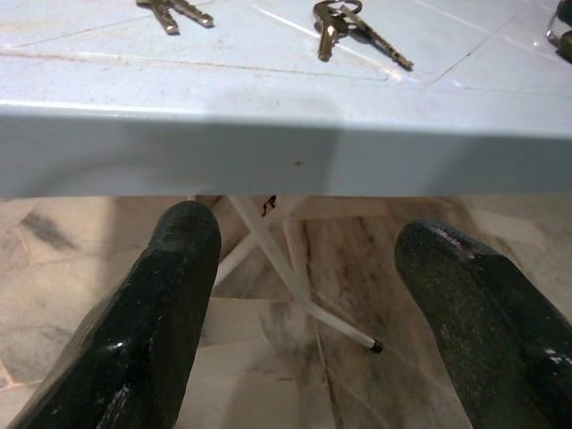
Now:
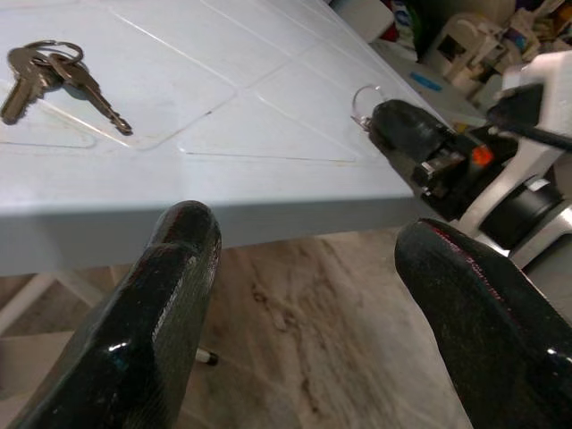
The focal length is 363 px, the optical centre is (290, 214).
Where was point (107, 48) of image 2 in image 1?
[368, 4]
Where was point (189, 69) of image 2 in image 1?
[437, 18]
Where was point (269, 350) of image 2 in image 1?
[435, 348]
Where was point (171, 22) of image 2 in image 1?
out of view
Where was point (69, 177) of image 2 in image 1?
[378, 101]
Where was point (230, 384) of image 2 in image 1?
[393, 375]
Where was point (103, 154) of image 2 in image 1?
[396, 85]
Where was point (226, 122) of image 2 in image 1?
[488, 63]
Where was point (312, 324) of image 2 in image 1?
hidden
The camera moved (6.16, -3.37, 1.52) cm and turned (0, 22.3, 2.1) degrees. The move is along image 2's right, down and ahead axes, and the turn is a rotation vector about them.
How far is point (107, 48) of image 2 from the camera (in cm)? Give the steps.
Match in image 1: (368, 4)
Lens distortion: small
Without the rotation = (368, 4) rotated by (0, -22.3, -2.1) degrees = (217, 4)
Disparity in x = 217 - 107 = 110 px
Pixels from centre = 217 - 290 = -73 px
Depth = (focal length * move right - pixels from centre * move ahead) / disparity = (363 * 6.16 - (-73) * 1.52) / 110 = (2236.08 - (-110.96)) / 110 = 2347.04 / 110 = 21.3 cm
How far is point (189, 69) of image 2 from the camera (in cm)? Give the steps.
Match in image 1: (437, 18)
Lens distortion: small
Without the rotation = (437, 18) rotated by (0, -22.3, -2.1) degrees = (282, 29)
Disparity in x = 282 - 189 = 93 px
Pixels from centre = 282 - 290 = -8 px
Depth = (focal length * move right - pixels from centre * move ahead) / disparity = (363 * 6.16 - (-8) * 1.52) / 93 = (2236.08 - (-12.16)) / 93 = 2248.24 / 93 = 24.2 cm
